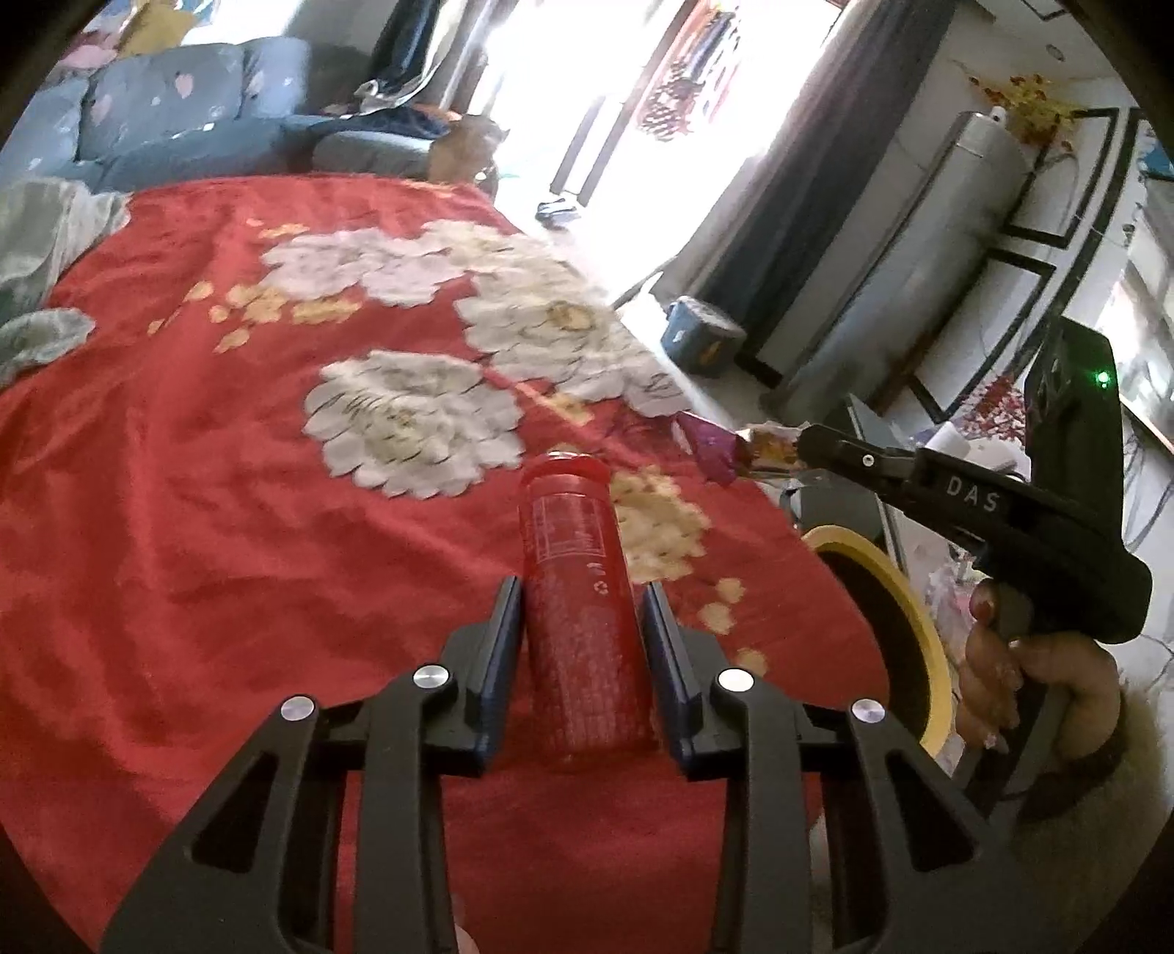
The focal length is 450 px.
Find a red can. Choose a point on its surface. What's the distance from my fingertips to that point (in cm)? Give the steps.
Where the fingertips would meet: pixel (583, 599), depth ≈ 13.1 cm
Red can: pixel (593, 690), depth ≈ 9.1 cm
Ahead = object depth − fingertip depth = 9.1 − 13.1 = -4.0 cm
Right of the fingertips ≈ 0.2 cm
Down from the fingertips ≈ 1.1 cm
Total distance = √(ahead² + right² + down²) = √((-4.0)² + 0.2² + 1.1²) = 4.2 cm
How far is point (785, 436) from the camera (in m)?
0.18
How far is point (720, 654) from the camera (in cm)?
8.9
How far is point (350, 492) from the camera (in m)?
0.17
